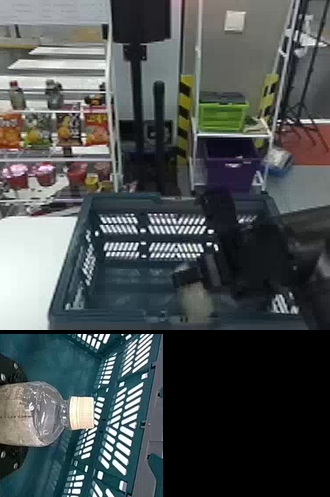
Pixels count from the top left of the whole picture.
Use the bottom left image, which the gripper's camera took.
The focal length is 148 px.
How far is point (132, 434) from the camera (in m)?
0.213
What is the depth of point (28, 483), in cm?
31.8
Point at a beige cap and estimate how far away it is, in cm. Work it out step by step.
Pixel: (82, 413)
Endpoints: (68, 413), (94, 413)
Apparent size = 94 − 68 = 26 px
Real size ≈ 2.4 cm
Distance from the camera = focal length × real size / apparent size = 148 × 2.4 / 26 = 13.7 cm
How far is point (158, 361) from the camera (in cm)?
21.4
